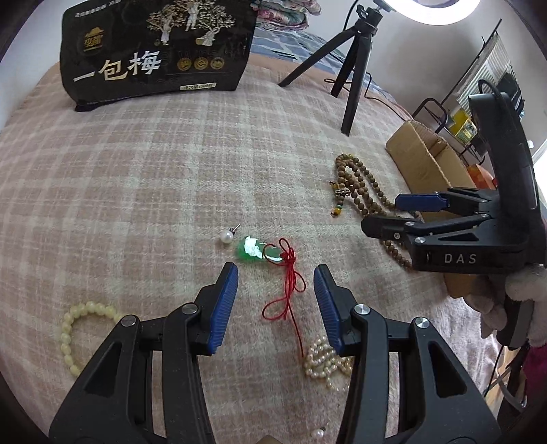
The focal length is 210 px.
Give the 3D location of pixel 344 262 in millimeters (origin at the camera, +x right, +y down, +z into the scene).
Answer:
(56, 37, 159)

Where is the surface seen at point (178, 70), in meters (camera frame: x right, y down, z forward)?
(-0.110, -0.168, 0.183)

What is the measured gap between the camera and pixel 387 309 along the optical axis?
0.488 feet

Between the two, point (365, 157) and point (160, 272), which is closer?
point (160, 272)

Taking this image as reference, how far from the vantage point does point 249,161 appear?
182mm

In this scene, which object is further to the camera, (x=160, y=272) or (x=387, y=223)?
(x=387, y=223)

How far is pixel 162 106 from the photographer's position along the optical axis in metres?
0.19

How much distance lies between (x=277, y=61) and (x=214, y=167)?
13.54 inches

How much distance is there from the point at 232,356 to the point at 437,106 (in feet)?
7.45

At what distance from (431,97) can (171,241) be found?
2514 mm

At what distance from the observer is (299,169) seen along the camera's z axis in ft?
0.65

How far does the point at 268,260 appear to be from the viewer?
0.459ft

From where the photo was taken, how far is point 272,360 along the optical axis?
4.25 inches

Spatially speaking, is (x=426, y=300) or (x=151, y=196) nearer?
(x=151, y=196)

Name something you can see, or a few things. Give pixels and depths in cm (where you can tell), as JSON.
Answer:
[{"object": "pearl bracelet", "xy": [324, 358]}, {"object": "cream bead bracelet", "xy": [79, 327]}, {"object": "pearl earring", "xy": [226, 236], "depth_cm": 13.8}, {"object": "necklace", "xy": [359, 184]}, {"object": "red cord", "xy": [288, 293]}, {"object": "green pendant", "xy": [253, 249], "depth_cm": 14.0}]

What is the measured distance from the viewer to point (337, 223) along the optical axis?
177 millimetres

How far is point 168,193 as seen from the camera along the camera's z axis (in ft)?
0.47

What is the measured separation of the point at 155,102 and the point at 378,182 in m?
0.28
